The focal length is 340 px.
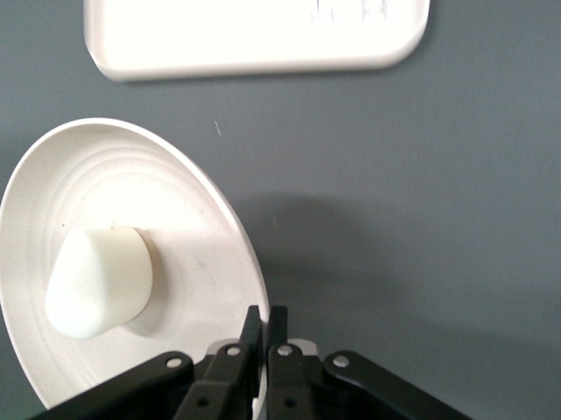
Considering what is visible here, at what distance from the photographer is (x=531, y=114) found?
0.237m

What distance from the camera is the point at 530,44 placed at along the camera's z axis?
0.233 metres

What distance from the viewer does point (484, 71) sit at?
24.2 cm

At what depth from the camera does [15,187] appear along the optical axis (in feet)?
0.690

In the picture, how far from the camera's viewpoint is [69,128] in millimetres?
195

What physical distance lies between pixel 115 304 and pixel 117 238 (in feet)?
0.129

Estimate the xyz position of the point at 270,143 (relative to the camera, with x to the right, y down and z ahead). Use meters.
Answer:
(-0.011, -0.059, 0.293)

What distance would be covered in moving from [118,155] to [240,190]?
0.389 feet

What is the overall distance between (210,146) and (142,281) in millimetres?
142

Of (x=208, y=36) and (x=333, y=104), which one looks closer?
(x=333, y=104)

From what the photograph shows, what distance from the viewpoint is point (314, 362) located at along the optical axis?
11.9 cm

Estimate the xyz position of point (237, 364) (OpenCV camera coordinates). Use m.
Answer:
(-0.015, 0.051, 0.113)

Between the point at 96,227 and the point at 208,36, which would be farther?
the point at 208,36

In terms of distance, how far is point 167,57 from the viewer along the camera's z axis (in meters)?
0.309

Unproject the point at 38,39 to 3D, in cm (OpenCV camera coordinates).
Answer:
(-25.7, -18.1, 35.4)

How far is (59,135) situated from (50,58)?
0.222 metres

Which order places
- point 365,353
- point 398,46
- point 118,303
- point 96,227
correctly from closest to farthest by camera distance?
point 118,303, point 96,227, point 398,46, point 365,353

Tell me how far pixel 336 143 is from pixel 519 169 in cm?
13.4

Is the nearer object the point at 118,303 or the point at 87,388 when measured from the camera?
the point at 118,303

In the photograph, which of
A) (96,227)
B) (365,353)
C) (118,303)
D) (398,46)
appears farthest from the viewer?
(365,353)

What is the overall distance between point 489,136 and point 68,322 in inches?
11.93

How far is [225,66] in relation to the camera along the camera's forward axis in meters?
0.295

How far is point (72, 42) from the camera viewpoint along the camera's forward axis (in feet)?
1.121
